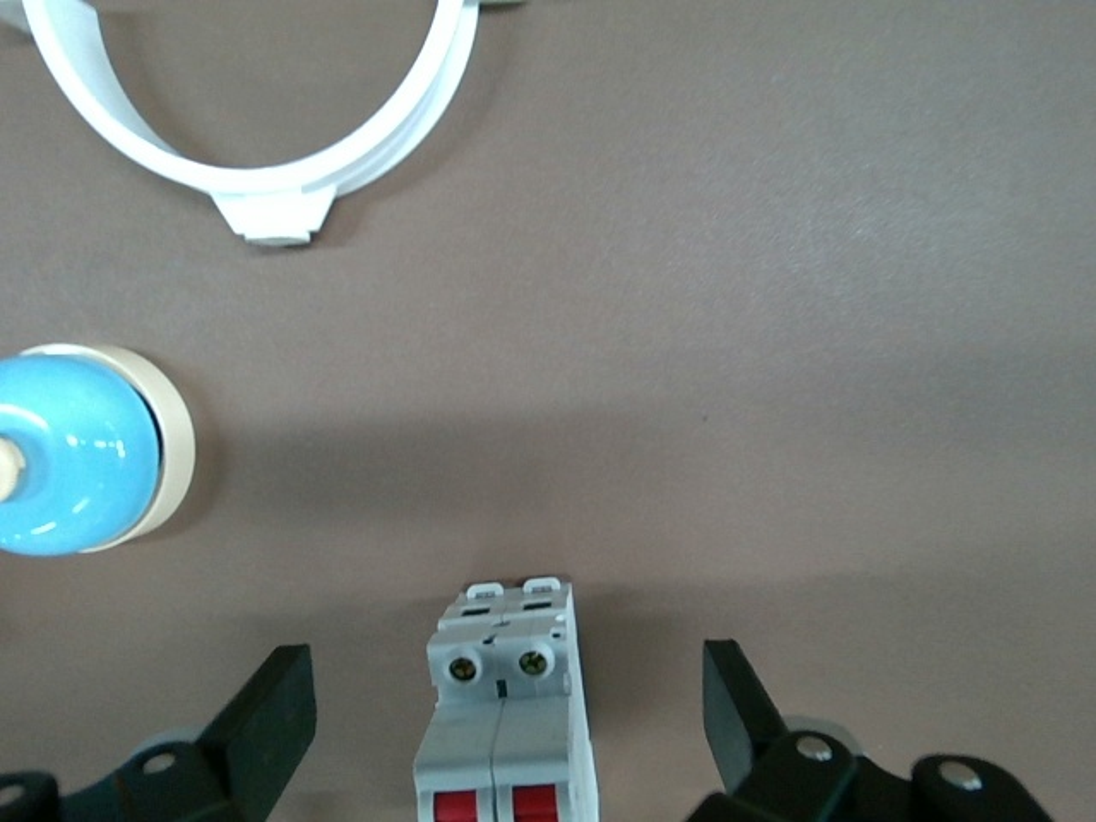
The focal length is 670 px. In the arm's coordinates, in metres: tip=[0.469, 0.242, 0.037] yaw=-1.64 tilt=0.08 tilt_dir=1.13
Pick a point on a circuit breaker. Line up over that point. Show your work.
Circuit breaker: pixel (506, 728)
Going straight down, the gripper lands at: (508, 654)
Error right in the picture ≈ 0.001 m
Error up in the picture ≈ -0.012 m
Picture right, in the arm's axes = (cos(yaw), sin(yaw)) = (cos(-1.64), sin(-1.64)) = (-0.069, -0.998)
Picture up, in the arm's axes = (-sin(yaw), cos(yaw)) = (0.998, -0.069)
Move = error right × picture right + error up × picture up = 0.001 × (-0.069, -0.998) + (-0.012) × (0.998, -0.069) = (-0.012, 0.000) m
Target = tip + move = (0.469, 0.242) + (-0.012, 0.000) = (0.457, 0.242) m
Length of the move = √((-0.012)² + 0.000²) = 0.012 m
Lined up before moving (within 0.02 m)? 0.012 < 0.02, so yes
